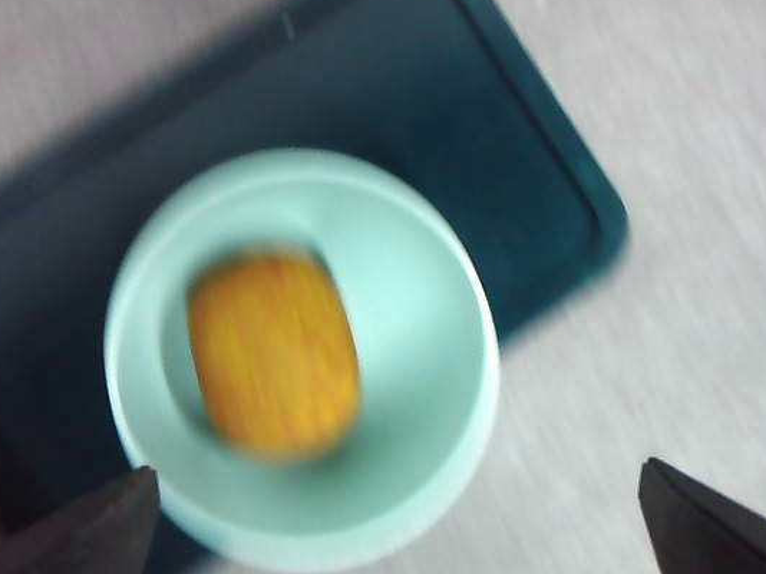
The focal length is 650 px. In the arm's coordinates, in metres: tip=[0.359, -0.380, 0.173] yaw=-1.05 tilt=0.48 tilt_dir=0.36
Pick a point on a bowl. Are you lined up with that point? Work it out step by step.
Bowl: pixel (332, 513)
Spot straight below the gripper: (379, 439)
Offset right in the picture ≈ -0.017 m
Offset up in the picture ≈ -0.024 m
Picture right, in the arm's axes = (cos(yaw), sin(yaw)) = (cos(-1.05), sin(-1.05)) = (0.498, -0.867)
Picture up, in the arm's axes = (-sin(yaw), cos(yaw)) = (0.867, 0.498)
Move = offset right * picture right + offset up * picture up = -0.017 * (0.498, -0.867) + (-0.024) * (0.867, 0.498) = (-0.029, 0.003) m
Target = tip + move = (0.359, -0.380) + (-0.029, 0.003) = (0.330, -0.377) m
Length of the move = sqrt((-0.029)^2 + 0.003^2) = 0.029 m
Lined up (within 0.02 m)? 0.029 >= 0.02, so no
